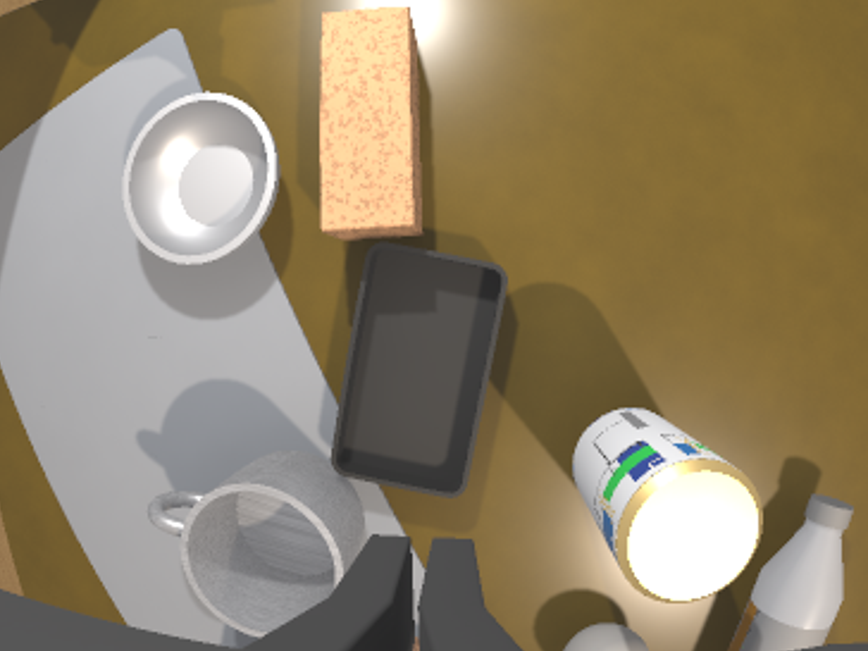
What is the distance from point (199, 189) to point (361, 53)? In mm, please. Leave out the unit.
130
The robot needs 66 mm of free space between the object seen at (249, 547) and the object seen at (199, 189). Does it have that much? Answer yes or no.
Yes
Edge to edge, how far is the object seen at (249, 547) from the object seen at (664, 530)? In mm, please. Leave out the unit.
124
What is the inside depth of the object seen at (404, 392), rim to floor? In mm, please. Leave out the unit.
20
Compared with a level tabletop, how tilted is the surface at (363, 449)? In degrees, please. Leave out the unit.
1
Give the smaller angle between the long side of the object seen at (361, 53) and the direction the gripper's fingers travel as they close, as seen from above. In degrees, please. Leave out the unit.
87
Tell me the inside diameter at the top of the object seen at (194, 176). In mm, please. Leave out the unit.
88
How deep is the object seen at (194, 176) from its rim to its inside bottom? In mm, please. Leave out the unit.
28
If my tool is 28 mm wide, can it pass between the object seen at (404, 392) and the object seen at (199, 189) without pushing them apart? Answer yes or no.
Yes
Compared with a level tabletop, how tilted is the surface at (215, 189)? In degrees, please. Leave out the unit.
0
